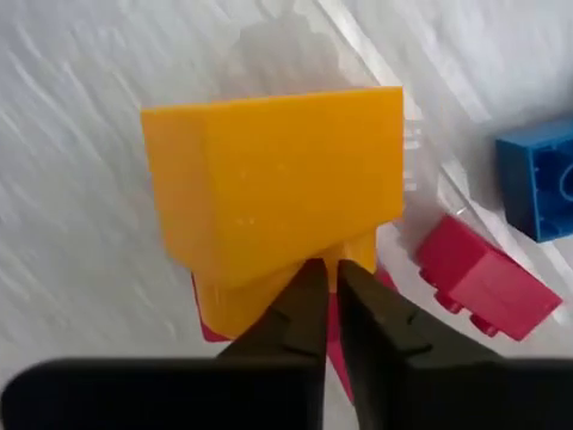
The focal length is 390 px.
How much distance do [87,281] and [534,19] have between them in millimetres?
185

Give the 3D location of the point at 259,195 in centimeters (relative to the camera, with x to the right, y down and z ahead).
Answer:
(-0.6, -0.4, 8.7)

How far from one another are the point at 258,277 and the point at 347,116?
4.5 cm

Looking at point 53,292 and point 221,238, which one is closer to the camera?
point 221,238

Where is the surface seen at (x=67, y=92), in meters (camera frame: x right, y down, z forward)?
(-0.075, -0.042, 0.133)

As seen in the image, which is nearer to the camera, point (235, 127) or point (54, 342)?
point (235, 127)

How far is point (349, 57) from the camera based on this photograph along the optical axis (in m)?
0.128

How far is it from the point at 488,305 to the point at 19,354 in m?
0.186

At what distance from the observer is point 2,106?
0.134 metres

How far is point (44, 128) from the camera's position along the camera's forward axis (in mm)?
136

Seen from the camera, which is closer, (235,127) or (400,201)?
(235,127)

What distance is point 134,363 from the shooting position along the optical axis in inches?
1.39

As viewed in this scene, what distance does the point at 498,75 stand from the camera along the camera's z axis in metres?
0.129

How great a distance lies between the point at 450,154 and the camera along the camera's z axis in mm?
137

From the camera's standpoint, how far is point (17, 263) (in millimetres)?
153

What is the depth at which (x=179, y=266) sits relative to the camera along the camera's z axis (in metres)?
0.152

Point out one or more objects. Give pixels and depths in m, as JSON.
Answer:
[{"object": "yellow block", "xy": [277, 179], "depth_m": 0.089}, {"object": "red block", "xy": [488, 284], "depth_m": 0.119}, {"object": "blue block", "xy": [572, 186], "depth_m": 0.121}]

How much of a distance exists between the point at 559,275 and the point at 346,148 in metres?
0.113
